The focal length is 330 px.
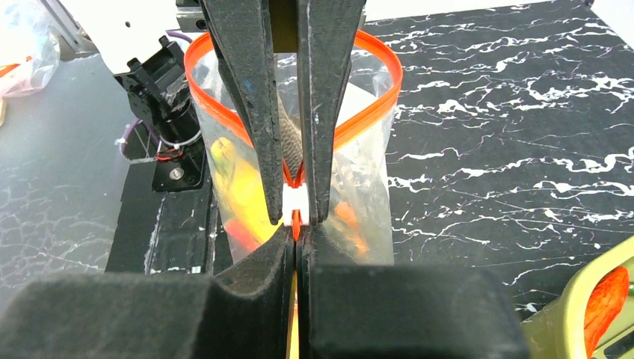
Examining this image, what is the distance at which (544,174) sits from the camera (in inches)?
16.69

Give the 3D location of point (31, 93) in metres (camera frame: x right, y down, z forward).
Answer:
(-0.522, -0.164, 0.586)

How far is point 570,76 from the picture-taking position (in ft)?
1.71

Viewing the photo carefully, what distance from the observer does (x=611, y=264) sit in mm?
191

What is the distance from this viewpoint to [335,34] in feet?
0.30

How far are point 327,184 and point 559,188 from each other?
1.404 ft

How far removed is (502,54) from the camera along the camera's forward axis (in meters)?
0.56

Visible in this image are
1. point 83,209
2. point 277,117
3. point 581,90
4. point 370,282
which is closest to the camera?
point 370,282

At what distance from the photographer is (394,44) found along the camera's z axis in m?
0.59

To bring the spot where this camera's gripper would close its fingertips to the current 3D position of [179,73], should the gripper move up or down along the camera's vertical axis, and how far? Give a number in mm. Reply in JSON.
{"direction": "up", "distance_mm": 149}

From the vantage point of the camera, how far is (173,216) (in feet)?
1.39

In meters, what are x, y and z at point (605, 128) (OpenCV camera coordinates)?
(0.415, -0.078, 0.461)

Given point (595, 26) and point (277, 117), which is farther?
point (595, 26)

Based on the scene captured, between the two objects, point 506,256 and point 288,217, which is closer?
point 288,217

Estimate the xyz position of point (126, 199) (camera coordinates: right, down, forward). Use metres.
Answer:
(-0.261, 0.023, 0.441)

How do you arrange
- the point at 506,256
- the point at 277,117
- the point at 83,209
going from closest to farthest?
the point at 277,117 → the point at 506,256 → the point at 83,209

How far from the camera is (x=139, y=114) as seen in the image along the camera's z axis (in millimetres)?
414

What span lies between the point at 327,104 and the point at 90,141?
54.9 cm

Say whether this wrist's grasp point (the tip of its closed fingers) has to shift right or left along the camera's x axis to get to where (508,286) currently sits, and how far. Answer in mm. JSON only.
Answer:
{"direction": "right", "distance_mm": 28}

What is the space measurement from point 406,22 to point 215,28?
2.107 feet

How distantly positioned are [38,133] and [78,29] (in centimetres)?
23.9

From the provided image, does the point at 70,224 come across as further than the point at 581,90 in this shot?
No

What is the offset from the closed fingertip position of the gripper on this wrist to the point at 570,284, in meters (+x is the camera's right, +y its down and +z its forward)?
(0.158, 0.043, 0.040)

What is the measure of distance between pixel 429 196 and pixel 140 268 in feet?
1.20

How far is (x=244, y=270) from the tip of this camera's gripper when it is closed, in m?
0.07

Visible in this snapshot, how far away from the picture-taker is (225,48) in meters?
0.09

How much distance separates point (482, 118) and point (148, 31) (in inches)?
18.09
